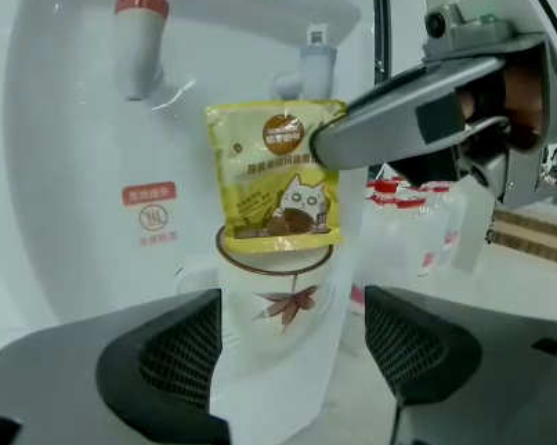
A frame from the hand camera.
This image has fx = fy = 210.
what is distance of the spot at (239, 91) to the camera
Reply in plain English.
Looks like 14.3 cm.
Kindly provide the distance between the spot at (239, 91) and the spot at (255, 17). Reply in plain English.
About 6.5 cm, straight-line.
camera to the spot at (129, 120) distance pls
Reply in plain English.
Roughly 11.2 cm from the viewpoint.
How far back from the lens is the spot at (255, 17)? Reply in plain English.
11.9 cm from the camera.
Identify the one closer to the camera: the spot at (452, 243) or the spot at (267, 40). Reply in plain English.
The closer one is the spot at (267, 40).
